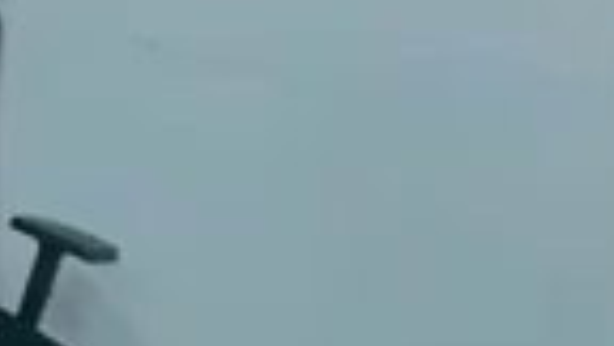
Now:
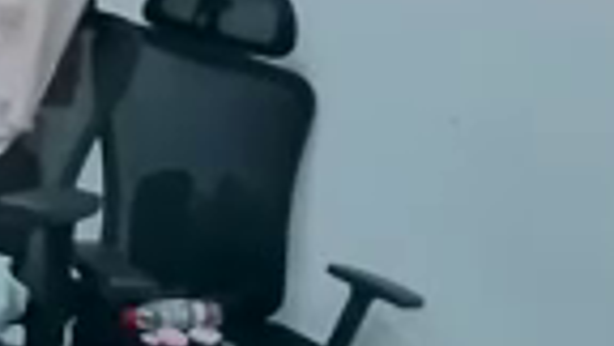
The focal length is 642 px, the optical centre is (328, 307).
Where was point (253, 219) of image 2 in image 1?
out of view
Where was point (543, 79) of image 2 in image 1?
out of view
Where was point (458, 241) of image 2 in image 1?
[162, 183]
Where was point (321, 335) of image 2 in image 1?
[11, 301]
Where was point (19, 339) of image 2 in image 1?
out of view
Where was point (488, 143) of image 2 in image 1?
[192, 68]
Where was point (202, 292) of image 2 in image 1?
out of view
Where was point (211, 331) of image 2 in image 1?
out of view
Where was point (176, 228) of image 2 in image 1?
out of view
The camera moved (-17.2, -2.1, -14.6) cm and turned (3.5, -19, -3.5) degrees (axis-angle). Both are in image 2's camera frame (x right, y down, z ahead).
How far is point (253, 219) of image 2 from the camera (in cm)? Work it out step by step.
In image 1: out of view, so can't triangulate
Depth: about 138.0 cm
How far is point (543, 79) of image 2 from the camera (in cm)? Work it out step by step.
In image 1: out of view, so can't triangulate
Depth: about 121.0 cm
